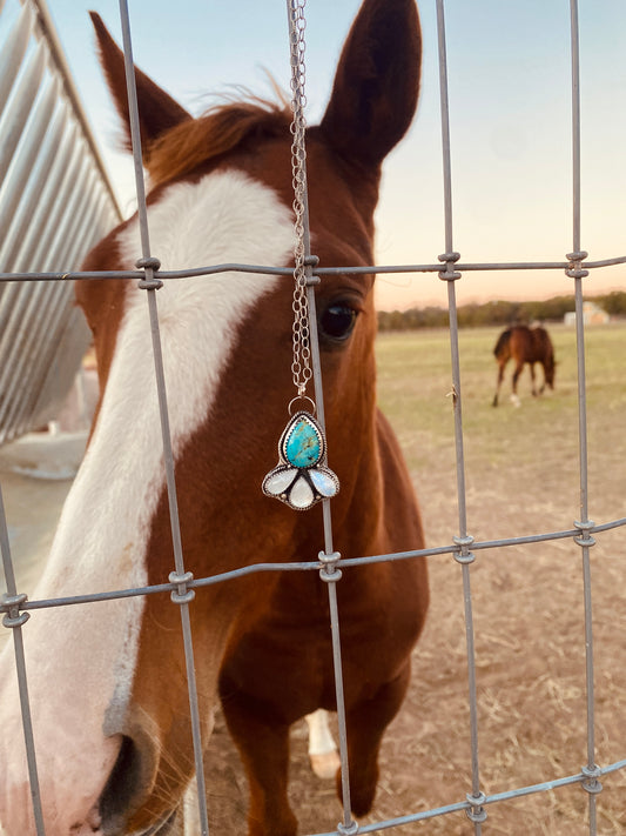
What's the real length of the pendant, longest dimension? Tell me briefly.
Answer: It measures roughly 3.4 cm.
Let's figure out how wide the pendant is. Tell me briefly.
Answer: The pendant: about 2.3 cm.
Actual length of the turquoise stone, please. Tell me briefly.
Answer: My estimate is 1.7 cm.
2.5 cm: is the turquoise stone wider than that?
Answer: nope
